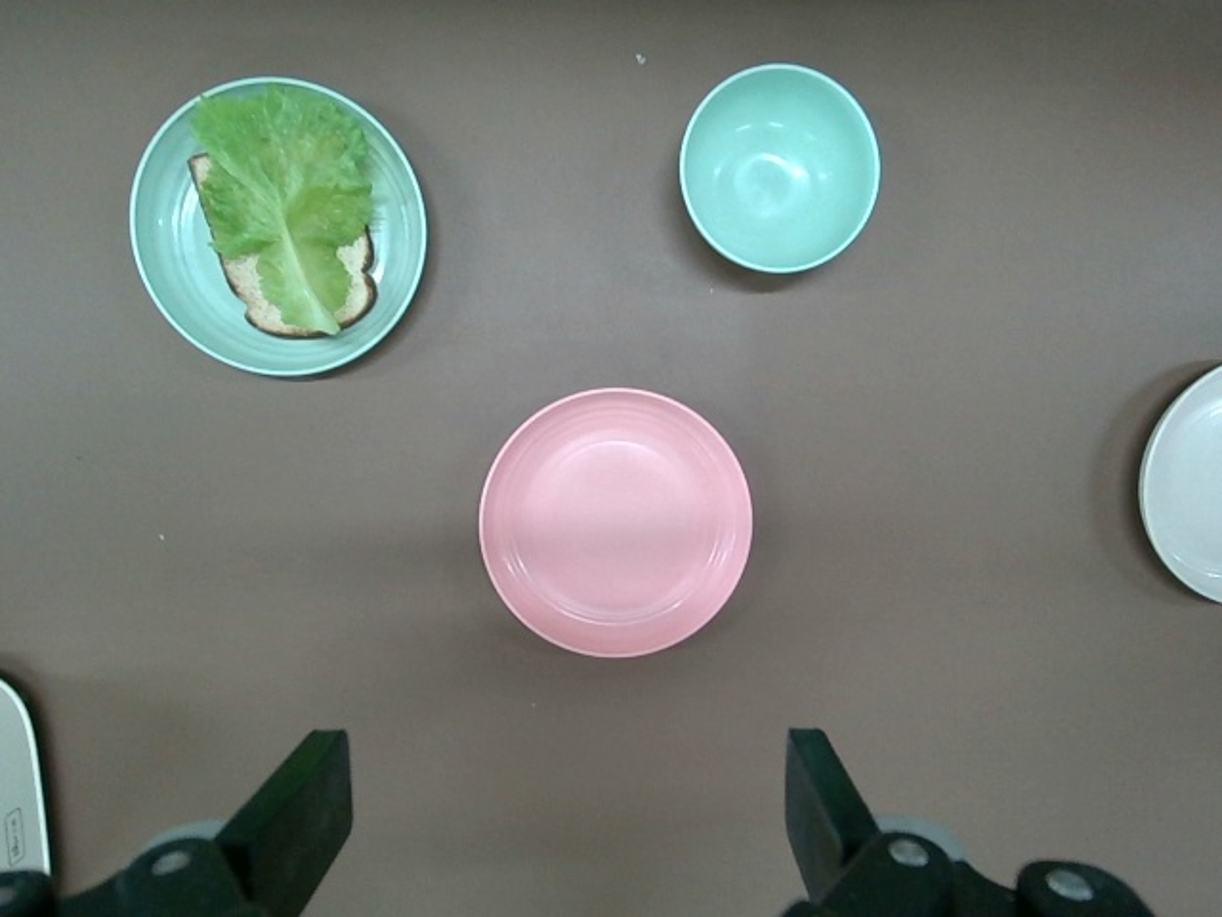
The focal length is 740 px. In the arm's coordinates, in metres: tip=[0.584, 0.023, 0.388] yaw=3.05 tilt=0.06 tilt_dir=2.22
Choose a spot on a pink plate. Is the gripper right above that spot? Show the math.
Pink plate: pixel (617, 501)
Where the gripper would land: (583, 481)
Offset right in the picture ≈ 0.025 m
Offset up in the picture ≈ -0.015 m
Picture right, in the arm's axes = (cos(yaw), sin(yaw)) = (cos(3.05), sin(3.05)) = (-0.996, 0.091)
Picture up, in the arm's axes = (-sin(yaw), cos(yaw)) = (-0.091, -0.996)
Move = offset right * picture right + offset up * picture up = 0.025 * (-0.996, 0.091) + (-0.015) * (-0.091, -0.996) = (-0.024, 0.017) m
New position = tip + move = (0.584, 0.023) + (-0.024, 0.017) = (0.560, 0.040) m
Distance to move = sqrt((-0.024)^2 + 0.017^2) = 0.029 m
Lined up (within 0.02 m)? 0.029 >= 0.02, so no
